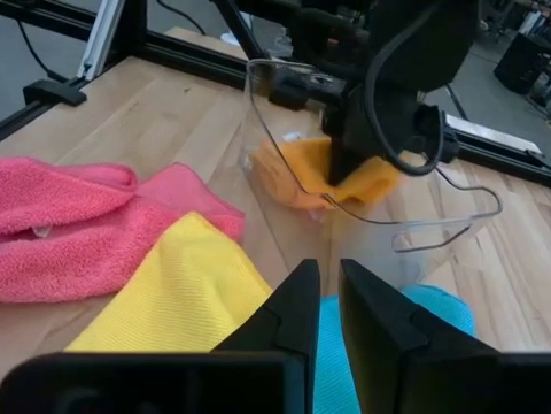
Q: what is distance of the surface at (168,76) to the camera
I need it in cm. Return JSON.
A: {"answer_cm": 56.5}
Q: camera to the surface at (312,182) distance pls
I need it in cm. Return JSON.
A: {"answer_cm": 37.8}
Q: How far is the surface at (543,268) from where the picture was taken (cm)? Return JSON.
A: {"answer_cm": 42.5}
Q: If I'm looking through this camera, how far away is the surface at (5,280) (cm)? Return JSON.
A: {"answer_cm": 23.6}
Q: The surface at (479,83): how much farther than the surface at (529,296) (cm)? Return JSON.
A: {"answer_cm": 372.3}
